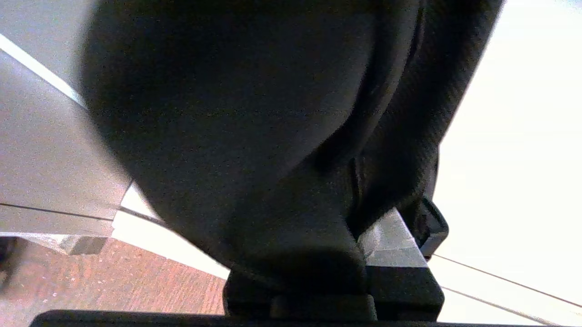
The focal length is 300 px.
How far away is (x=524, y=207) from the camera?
36.9 cm

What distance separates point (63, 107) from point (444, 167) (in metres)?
0.40

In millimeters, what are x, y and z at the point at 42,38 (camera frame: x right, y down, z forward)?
(-142, -74, 166)

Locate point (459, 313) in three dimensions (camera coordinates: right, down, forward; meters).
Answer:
(0.194, 0.169, 0.338)

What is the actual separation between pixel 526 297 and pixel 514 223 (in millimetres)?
86

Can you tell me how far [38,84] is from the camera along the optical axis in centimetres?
18.2

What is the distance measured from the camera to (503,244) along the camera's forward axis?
0.36m

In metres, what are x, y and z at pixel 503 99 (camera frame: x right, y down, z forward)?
(0.293, -0.096, 0.405)

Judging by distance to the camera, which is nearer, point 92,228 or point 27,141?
point 27,141

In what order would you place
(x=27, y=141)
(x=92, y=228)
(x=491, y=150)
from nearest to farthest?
(x=27, y=141)
(x=92, y=228)
(x=491, y=150)

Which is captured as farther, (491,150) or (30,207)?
(491,150)

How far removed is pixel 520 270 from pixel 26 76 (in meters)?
0.50

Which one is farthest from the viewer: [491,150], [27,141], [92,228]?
[491,150]

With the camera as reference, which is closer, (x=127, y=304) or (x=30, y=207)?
(x=30, y=207)

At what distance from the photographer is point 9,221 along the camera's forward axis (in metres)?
0.19

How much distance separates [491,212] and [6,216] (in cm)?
47.0

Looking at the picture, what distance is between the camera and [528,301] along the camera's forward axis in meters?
0.34

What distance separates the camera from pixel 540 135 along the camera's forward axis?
0.39 metres

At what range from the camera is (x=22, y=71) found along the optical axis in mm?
170

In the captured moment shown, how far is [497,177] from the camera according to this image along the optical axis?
1.236ft

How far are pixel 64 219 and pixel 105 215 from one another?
0.05 meters

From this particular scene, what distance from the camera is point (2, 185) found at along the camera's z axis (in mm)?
180

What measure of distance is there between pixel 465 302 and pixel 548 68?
0.35 metres
